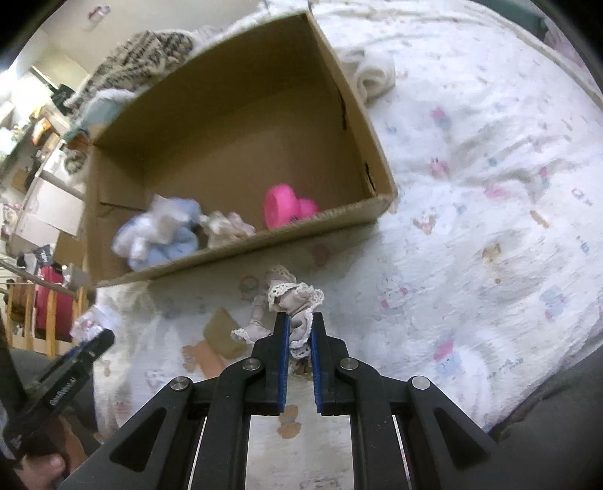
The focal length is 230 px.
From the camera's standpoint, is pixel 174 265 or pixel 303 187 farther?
pixel 303 187

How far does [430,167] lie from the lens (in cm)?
18.9

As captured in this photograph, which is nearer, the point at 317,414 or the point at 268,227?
the point at 317,414

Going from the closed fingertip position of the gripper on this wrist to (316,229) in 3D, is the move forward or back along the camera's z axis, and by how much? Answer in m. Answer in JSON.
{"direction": "forward", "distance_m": 0.024}

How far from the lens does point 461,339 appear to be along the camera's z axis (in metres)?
0.13

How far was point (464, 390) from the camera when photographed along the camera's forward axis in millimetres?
113

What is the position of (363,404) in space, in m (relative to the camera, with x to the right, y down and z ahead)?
(0.019, 0.042, 0.056)

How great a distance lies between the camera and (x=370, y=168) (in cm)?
13.5

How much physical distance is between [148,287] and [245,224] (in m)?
0.15

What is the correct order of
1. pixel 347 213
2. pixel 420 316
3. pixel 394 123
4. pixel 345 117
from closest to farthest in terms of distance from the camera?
pixel 347 213 → pixel 420 316 → pixel 345 117 → pixel 394 123

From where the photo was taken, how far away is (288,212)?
0.580 ft

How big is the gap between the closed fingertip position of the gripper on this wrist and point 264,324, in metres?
0.03

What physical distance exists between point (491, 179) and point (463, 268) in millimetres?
109

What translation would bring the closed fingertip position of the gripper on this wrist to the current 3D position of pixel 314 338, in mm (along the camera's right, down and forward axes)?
(5, -4, -35)

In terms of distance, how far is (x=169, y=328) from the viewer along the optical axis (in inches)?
8.48

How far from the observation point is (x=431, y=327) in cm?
13.4

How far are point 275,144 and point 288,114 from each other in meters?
0.04

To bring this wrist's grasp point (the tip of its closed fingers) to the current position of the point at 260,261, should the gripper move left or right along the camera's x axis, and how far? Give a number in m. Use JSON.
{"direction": "left", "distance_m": 0.037}

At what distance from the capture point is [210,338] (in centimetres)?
19.3

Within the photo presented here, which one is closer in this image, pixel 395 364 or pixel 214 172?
pixel 395 364

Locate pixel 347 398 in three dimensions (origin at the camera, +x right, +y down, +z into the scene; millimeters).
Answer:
(15, 44, 64)

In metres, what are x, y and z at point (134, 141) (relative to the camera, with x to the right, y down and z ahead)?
(-0.211, -0.153, 0.210)

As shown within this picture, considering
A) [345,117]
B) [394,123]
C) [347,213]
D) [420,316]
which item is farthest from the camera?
[394,123]

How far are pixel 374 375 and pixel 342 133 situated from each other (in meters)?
0.21

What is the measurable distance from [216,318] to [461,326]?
20.1cm

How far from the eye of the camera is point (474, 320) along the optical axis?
0.415 ft

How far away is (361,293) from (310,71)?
0.23 metres
